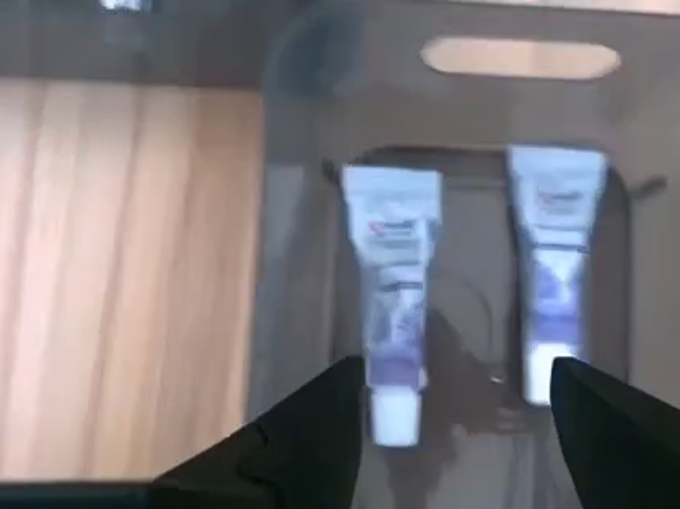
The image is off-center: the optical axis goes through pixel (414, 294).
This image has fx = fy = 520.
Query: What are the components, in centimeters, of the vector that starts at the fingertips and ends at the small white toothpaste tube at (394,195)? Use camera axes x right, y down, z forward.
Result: (-1.7, -5.5, 8.1)
